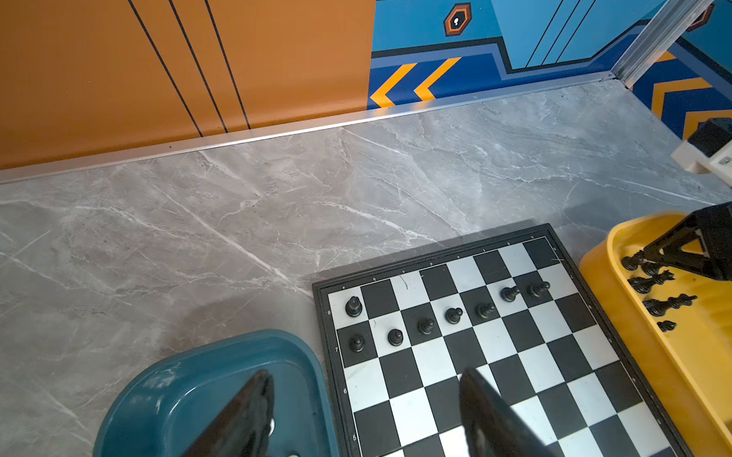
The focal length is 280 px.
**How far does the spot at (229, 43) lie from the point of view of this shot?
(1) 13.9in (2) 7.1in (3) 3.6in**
1

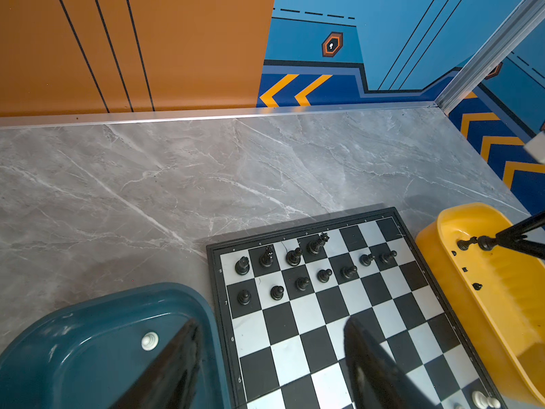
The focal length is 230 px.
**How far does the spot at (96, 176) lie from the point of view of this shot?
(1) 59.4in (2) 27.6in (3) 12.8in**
3

